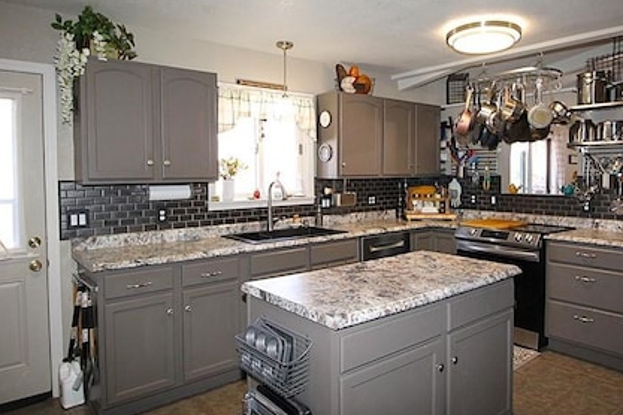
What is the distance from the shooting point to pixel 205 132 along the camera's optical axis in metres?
3.46

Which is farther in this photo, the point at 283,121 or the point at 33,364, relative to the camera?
the point at 283,121

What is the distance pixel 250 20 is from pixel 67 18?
1.19m

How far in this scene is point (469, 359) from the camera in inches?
87.6

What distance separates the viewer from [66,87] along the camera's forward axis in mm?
3106

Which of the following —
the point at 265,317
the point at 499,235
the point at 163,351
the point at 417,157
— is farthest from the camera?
the point at 417,157

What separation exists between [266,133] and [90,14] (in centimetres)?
165

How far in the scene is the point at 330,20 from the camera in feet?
10.3

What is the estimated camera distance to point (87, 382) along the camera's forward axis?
307 centimetres

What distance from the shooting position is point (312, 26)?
3.28m

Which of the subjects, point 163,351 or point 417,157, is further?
point 417,157

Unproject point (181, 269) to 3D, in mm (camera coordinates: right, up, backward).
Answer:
(-809, -388, -3037)

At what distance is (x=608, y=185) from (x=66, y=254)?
422cm

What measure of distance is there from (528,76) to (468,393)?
298 centimetres

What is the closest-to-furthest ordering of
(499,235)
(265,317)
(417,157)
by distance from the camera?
(265,317), (499,235), (417,157)

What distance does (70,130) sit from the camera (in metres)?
3.23

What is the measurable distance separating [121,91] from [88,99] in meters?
0.20

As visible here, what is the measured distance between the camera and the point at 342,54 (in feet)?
13.5

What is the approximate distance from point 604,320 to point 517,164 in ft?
5.82

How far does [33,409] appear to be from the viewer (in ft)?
10.2

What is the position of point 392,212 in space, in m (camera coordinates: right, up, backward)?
(0.90, -0.05, -5.05)

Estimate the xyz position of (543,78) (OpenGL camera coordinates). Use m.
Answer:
(1.83, 1.02, -3.45)

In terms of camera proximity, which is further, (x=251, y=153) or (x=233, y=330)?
(x=251, y=153)
